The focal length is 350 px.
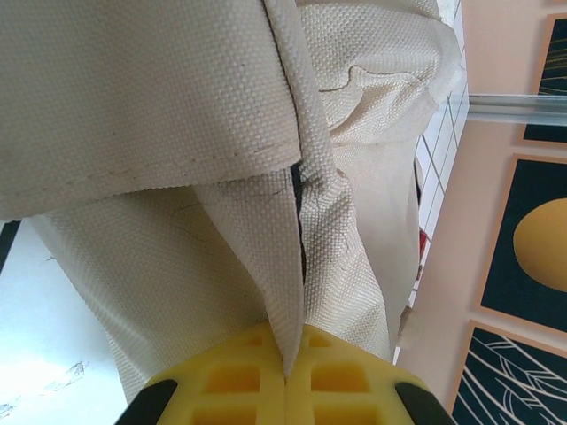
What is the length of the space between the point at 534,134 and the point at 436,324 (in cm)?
43.6

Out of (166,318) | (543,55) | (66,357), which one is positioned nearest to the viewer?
(166,318)

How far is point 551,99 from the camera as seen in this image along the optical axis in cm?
67.4

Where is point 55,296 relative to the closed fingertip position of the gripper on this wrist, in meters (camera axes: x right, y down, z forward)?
(-0.079, -0.006, 0.024)

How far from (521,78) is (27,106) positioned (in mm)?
800

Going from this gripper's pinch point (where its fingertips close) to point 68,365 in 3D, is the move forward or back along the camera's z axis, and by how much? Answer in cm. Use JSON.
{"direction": "forward", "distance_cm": 3.3}

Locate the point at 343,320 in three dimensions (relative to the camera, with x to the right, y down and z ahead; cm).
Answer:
(1.8, 3.2, 10.4)

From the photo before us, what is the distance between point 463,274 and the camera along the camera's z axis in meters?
0.70

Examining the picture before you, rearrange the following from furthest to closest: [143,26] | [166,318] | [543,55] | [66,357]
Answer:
1. [543,55]
2. [66,357]
3. [166,318]
4. [143,26]

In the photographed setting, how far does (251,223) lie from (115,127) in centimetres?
3.3

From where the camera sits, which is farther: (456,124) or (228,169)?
(456,124)

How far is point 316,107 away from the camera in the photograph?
71 mm

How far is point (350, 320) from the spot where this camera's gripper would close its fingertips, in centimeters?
2.4

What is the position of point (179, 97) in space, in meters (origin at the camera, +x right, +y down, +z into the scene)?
(-0.019, -0.021, 0.064)

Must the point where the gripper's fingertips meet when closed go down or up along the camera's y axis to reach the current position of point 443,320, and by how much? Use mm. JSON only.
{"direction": "down", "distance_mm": 180}

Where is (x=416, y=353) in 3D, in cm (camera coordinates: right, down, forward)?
(27.4, 28.2, 70.6)

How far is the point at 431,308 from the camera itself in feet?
2.34

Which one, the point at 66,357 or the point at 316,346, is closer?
the point at 316,346

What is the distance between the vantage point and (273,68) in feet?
0.21

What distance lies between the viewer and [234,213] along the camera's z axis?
70mm

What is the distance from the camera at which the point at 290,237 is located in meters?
0.07

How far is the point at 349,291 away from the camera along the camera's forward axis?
10.0cm

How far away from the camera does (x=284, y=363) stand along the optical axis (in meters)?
0.07

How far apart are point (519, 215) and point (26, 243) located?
0.80 m

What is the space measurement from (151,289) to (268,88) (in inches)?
2.14

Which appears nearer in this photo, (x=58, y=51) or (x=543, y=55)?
(x=58, y=51)

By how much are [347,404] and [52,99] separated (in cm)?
7.7
